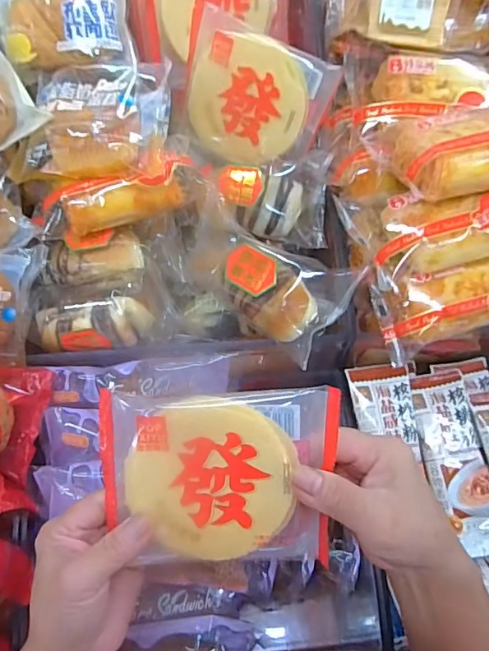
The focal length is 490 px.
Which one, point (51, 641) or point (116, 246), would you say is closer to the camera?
point (51, 641)

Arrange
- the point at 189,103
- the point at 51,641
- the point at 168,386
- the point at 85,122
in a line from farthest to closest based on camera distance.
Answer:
the point at 189,103
the point at 168,386
the point at 85,122
the point at 51,641

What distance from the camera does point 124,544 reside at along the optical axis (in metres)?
0.281

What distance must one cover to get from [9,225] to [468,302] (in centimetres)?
38.6

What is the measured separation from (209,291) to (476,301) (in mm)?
225

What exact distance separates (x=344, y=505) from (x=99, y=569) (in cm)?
14.8

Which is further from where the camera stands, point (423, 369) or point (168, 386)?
point (423, 369)

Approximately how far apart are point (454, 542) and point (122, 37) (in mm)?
479

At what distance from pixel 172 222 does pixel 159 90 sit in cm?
10.6

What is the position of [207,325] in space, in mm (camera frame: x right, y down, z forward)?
(-37, 1, 487)

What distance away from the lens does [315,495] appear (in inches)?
10.93

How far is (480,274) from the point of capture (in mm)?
419

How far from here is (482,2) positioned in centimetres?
50.7

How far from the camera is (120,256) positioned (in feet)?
1.420

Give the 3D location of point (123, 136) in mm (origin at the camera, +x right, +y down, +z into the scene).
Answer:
(-95, -146, 391)

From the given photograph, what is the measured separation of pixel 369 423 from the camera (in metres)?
0.449

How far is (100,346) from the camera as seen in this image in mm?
406

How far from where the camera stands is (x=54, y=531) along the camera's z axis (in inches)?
11.65

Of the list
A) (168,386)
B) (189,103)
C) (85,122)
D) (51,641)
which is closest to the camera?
(51,641)

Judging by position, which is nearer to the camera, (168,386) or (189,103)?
(168,386)

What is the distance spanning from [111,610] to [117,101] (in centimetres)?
36.5

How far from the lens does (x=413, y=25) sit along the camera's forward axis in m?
0.448

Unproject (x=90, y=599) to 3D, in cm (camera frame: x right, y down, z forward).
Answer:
(-8.9, 15.9, 26.6)
